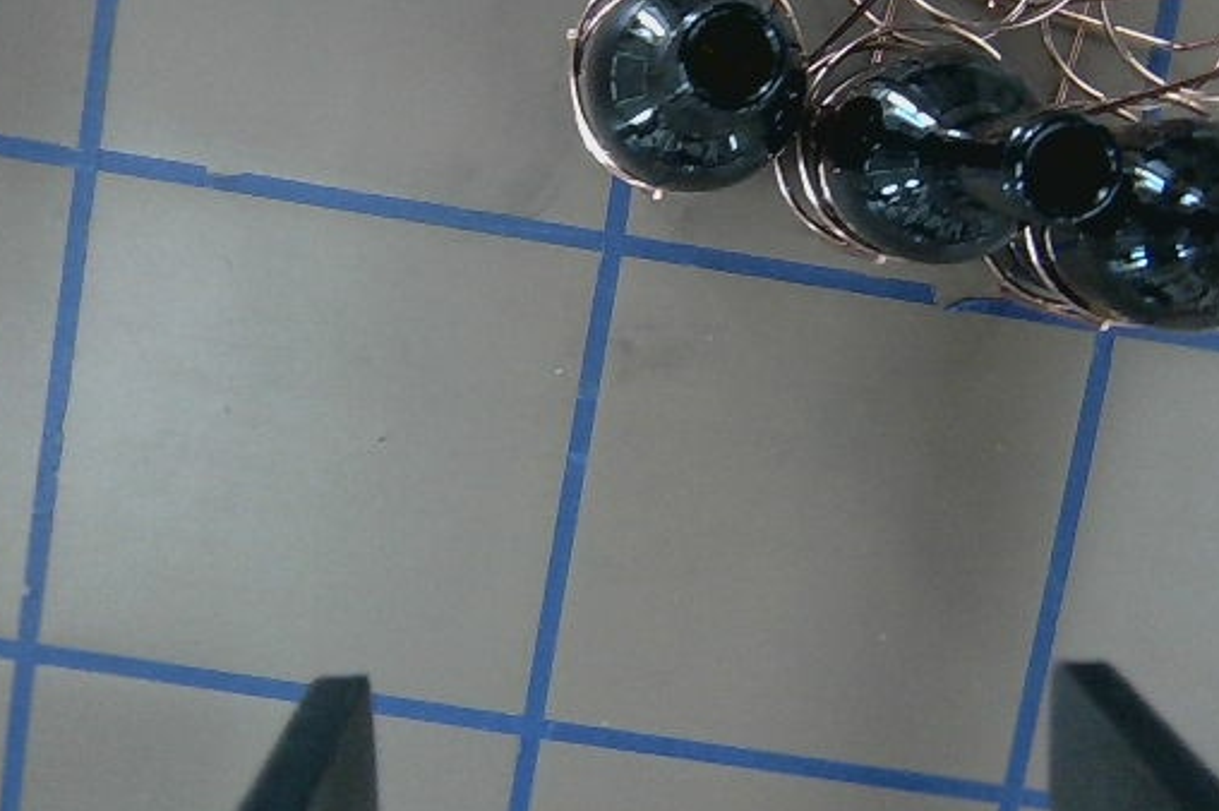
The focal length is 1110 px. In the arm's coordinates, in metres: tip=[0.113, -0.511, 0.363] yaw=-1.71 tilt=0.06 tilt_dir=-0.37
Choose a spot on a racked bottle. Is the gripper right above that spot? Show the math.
Racked bottle: at (939, 152)
Going straight down, the gripper lands at: (640, 382)
Offset right in the image: about 0.084 m
Offset up in the image: about 0.091 m
Image right, in the arm's axes = (cos(yaw), sin(yaw)) = (cos(-1.71), sin(-1.71)) = (-0.139, -0.990)
Image up, in the arm's axes = (-sin(yaw), cos(yaw)) = (0.990, -0.139)
Move = offset right * image right + offset up * image up = 0.084 * (-0.139, -0.990) + 0.091 * (0.990, -0.139) = (0.078, -0.096) m
New position = tip + move = (0.113, -0.511) + (0.078, -0.096) = (0.191, -0.607) m
Distance to move = sqrt(0.078^2 + (-0.096)^2) = 0.124 m
Lined up (within 0.02 m)? 0.124 >= 0.02, so no
